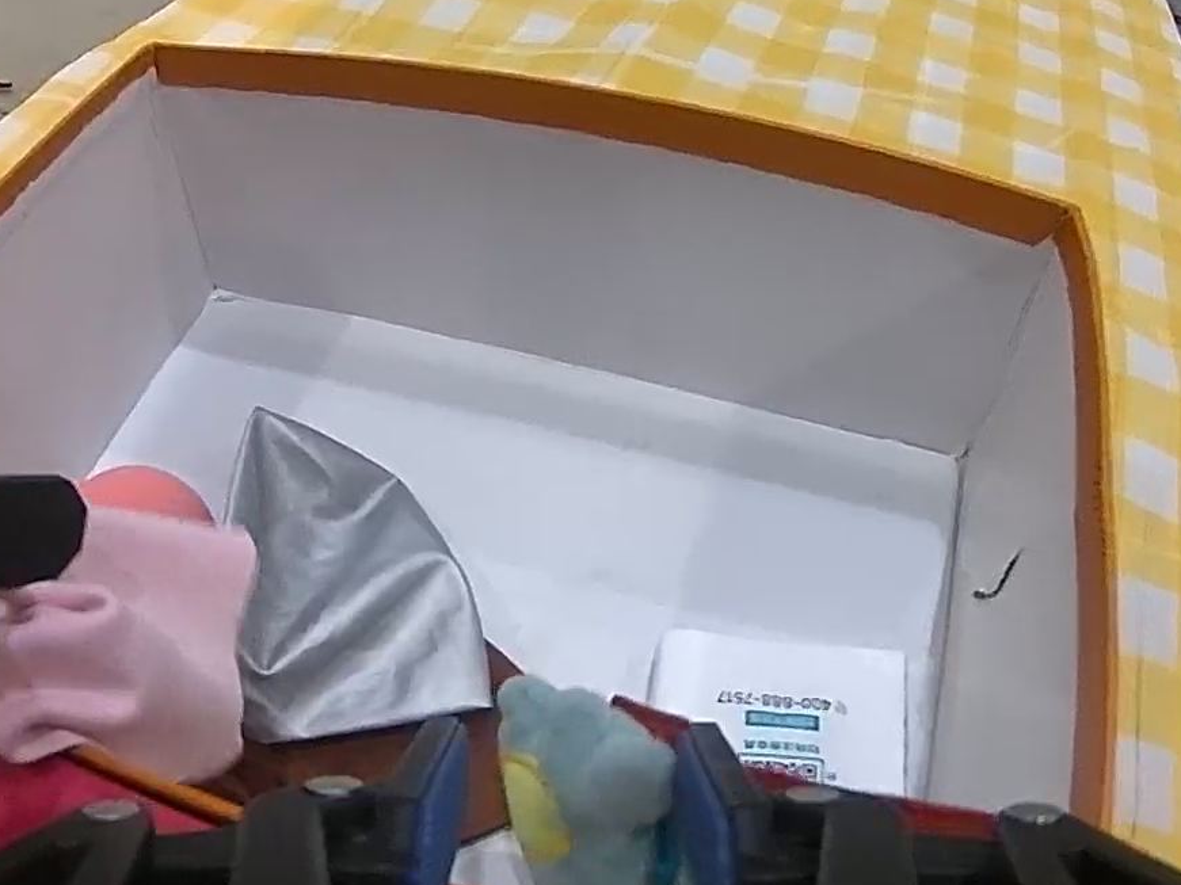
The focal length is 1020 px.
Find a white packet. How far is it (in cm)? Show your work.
Position in the image: (781, 697)
Edges: (653, 697), (908, 724)
Size in the image = √((908 − 653)² + (724 − 697)²) = 256 px
Physical size ≈ 7.2 cm
Distance from the camera = focal length × physical size ÷ size in the image = 1020 × 7.2 ÷ 256 = 28.7 cm
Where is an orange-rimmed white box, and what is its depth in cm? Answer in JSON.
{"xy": [591, 114], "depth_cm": 26.8}
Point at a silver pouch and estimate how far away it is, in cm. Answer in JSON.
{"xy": [347, 609], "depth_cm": 26.5}
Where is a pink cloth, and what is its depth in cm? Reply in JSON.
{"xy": [103, 643], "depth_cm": 16.0}
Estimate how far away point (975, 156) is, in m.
0.45
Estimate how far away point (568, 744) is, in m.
0.13
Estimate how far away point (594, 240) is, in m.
0.30
